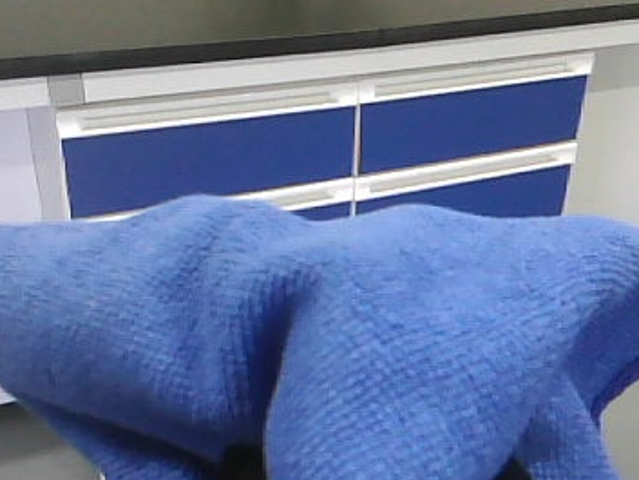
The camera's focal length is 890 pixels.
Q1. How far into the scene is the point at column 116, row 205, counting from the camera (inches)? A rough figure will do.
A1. The point at column 116, row 205 lies at roughly 46 inches from the camera.

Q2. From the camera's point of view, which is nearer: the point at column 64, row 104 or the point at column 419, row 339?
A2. Between the point at column 64, row 104 and the point at column 419, row 339, the lens is nearest to the point at column 419, row 339.

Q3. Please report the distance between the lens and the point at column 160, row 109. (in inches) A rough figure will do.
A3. Seen from the camera, the point at column 160, row 109 lies at a depth of 44 inches.

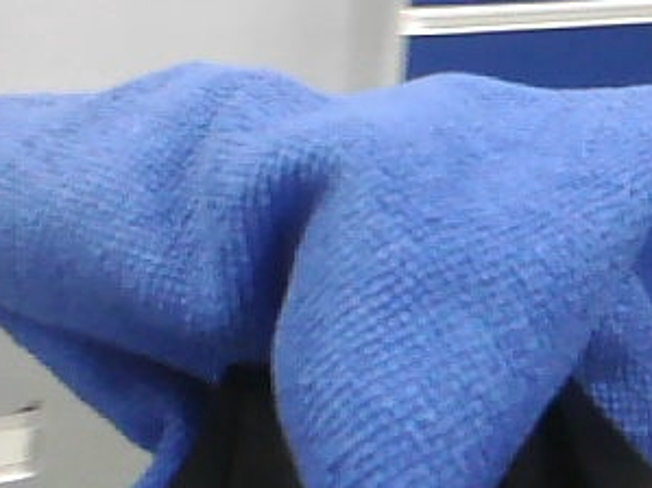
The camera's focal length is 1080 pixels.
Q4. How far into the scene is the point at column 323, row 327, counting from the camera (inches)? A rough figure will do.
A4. The point at column 323, row 327 lies at roughly 4 inches from the camera.

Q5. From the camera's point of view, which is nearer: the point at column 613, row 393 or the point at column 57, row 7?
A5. Between the point at column 613, row 393 and the point at column 57, row 7, the lens is nearest to the point at column 613, row 393.

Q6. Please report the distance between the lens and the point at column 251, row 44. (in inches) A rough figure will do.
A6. Seen from the camera, the point at column 251, row 44 lies at a depth of 68 inches.

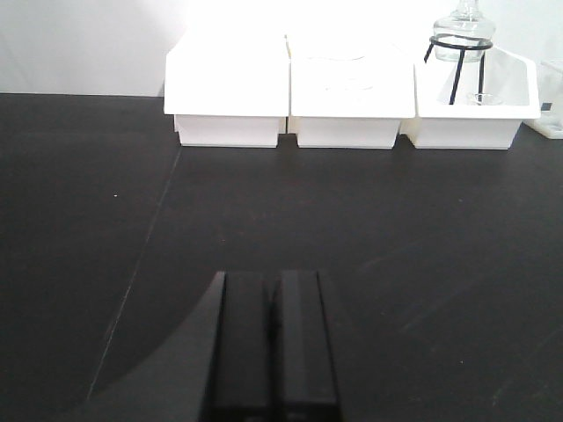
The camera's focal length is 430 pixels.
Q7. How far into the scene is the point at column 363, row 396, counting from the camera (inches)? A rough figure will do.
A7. The point at column 363, row 396 lies at roughly 3 inches from the camera.

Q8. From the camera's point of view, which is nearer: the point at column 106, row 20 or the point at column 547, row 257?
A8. Between the point at column 106, row 20 and the point at column 547, row 257, the lens is nearest to the point at column 547, row 257.

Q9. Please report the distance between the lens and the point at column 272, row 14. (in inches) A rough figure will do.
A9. Seen from the camera, the point at column 272, row 14 lies at a depth of 27 inches.

